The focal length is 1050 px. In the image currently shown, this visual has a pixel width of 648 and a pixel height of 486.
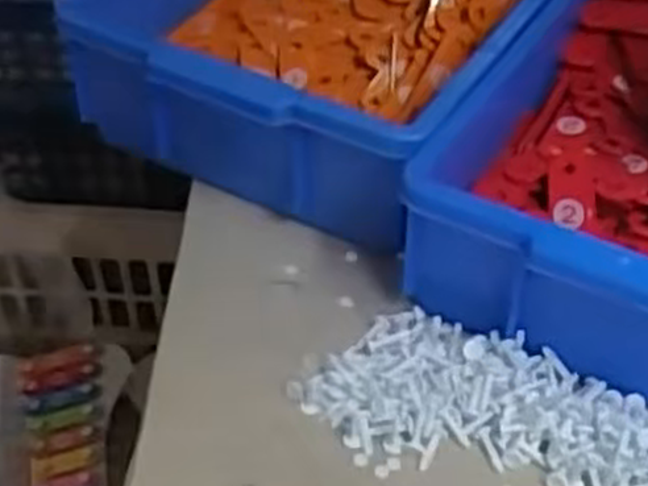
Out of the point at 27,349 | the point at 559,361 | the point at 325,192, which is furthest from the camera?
the point at 27,349

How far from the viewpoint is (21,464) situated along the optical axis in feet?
3.484

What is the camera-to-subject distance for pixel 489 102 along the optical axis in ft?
2.005

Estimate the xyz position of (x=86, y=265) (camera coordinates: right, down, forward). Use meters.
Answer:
(-0.250, 0.024, 1.118)

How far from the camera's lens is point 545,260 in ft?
1.622

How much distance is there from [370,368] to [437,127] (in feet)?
0.436

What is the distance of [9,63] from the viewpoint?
1208mm

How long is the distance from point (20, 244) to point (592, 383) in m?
0.730

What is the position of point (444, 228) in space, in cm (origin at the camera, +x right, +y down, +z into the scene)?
(6.1, -0.7, 52.8)

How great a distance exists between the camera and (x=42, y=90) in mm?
1227

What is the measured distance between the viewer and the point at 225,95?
578 mm

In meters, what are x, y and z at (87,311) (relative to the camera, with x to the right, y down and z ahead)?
(-0.258, 0.076, 1.160)

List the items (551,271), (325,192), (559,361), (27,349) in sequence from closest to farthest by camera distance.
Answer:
(551,271) < (559,361) < (325,192) < (27,349)

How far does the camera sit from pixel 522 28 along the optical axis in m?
0.626

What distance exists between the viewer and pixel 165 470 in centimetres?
50.0

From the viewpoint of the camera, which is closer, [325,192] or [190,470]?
[190,470]

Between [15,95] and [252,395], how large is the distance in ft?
2.614

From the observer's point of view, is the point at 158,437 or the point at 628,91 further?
the point at 628,91

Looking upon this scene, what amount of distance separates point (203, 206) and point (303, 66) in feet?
0.429

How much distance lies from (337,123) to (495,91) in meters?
0.110

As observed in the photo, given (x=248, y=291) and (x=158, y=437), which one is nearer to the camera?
(x=158, y=437)

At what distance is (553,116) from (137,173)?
28.88 inches

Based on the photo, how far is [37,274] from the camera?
3.721 feet
